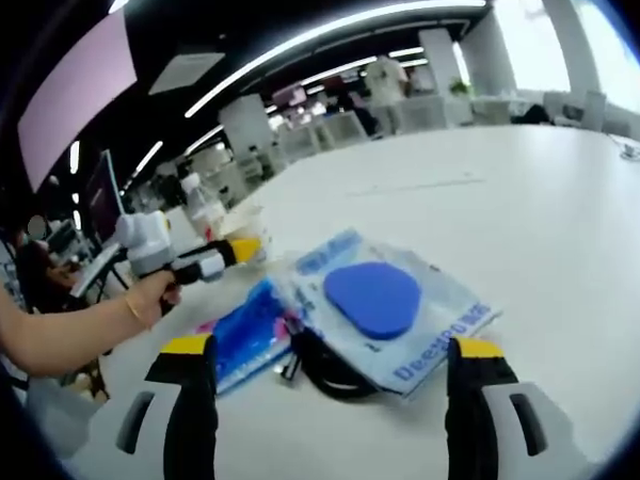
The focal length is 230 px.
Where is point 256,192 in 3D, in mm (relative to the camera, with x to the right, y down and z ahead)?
(-243, -181, 830)

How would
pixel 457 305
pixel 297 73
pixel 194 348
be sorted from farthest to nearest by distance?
pixel 297 73
pixel 457 305
pixel 194 348

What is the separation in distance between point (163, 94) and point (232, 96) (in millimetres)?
2031

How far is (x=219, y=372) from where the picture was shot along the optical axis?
0.619 ft

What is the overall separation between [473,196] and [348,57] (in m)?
5.623

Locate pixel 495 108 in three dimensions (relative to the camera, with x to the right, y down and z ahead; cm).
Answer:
(230.5, -176.2, 193.3)

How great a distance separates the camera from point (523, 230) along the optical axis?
19.8 centimetres

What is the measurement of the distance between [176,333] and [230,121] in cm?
564.3

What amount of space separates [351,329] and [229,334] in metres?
0.129

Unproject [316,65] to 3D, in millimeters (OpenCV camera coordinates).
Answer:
(-130, -4109, 4179)

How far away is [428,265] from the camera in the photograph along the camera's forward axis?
0.648 ft

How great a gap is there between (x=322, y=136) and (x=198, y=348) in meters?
3.113

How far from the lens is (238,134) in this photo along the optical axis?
4786 millimetres

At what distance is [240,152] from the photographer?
16.057 ft

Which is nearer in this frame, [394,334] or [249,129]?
[394,334]

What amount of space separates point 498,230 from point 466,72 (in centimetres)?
573.4

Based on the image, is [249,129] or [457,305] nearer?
[457,305]

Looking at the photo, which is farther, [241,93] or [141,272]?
[241,93]

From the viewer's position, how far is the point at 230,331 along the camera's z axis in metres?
0.209

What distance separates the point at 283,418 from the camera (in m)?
0.140

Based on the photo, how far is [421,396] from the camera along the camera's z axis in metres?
0.122

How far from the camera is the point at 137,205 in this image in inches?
150.40

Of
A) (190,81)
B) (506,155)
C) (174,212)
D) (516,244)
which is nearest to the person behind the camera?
(516,244)
